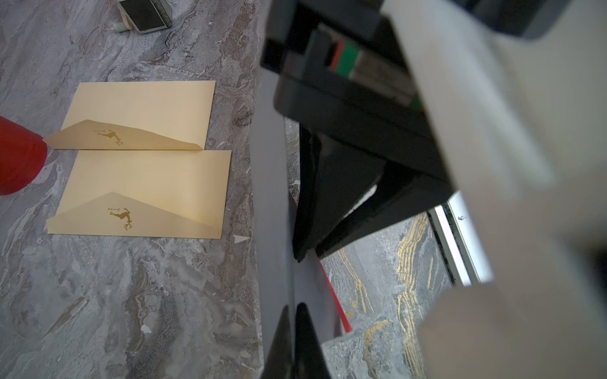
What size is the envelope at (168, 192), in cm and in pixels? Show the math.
True span ≈ 21.7 cm
Opposite edges: (65, 189), (226, 194)
Apparent span = √((226 - 65)² + (194 - 189)²) = 161 px
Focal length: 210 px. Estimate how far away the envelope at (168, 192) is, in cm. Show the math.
Distance from the camera = focal length × true span / apparent span = 210 × 21.7 / 161 = 28.3 cm
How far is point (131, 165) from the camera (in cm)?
28.4
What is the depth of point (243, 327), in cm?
22.2
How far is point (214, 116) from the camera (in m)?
0.30
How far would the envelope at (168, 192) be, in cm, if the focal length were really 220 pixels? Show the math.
Distance from the camera = focal length × true span / apparent span = 220 × 21.7 / 161 = 29.7 cm
